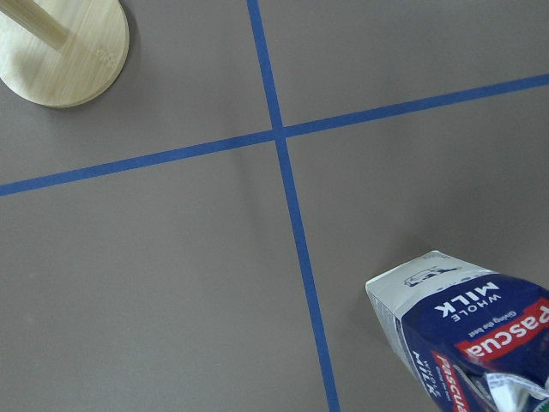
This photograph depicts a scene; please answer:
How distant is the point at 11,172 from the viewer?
0.37 meters

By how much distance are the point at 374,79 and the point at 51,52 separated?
0.29m

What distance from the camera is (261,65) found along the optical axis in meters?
0.37

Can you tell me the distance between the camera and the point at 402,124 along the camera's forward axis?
36.5 cm

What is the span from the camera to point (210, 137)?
0.37 m

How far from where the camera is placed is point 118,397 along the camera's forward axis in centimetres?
36.9

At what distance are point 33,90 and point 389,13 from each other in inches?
13.01

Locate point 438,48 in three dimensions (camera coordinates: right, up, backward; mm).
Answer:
(150, 146, -364)

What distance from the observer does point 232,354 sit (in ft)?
1.21

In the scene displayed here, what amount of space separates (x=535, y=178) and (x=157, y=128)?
13.78 inches

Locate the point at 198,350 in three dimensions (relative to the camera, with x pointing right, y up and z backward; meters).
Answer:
(-0.070, -0.131, -0.368)

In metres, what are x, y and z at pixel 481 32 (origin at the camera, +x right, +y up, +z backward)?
(0.189, 0.161, -0.364)

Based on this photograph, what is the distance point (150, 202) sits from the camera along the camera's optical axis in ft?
1.21

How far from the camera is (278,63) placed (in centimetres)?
36.7

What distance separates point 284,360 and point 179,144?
0.22m

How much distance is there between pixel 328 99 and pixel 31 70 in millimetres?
269

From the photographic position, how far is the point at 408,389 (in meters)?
0.37

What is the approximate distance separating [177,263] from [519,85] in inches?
13.89
